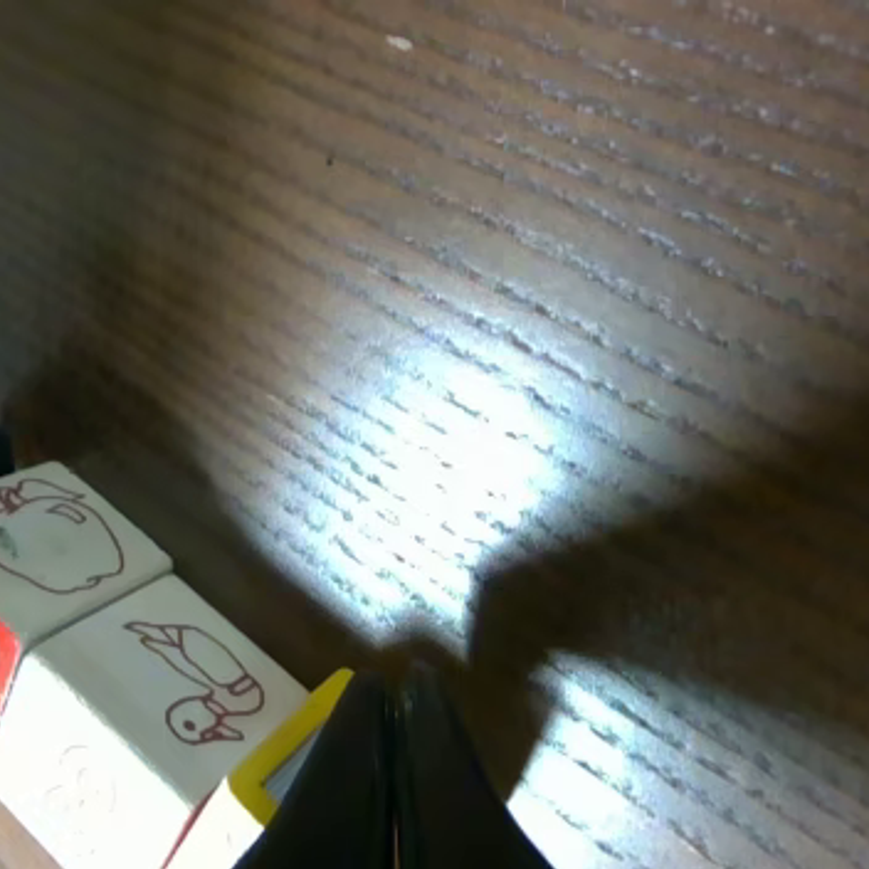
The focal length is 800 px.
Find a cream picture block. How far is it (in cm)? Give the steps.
Position in the image: (151, 694)
Opposite edges: (34, 649), (207, 797)
Size in pixels = √((207 − 34)² + (797 − 649)²) = 228 px
Real size ≈ 2.9 cm
Distance = focal length × real size / size in pixels = 800 × 2.9 / 228 = 10.2 cm
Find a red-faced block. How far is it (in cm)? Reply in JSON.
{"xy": [16, 554], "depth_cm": 11.4}
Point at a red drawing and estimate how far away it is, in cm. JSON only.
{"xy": [183, 645], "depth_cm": 11.6}
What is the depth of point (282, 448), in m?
0.11
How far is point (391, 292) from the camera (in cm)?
10.0
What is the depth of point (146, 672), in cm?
10.9
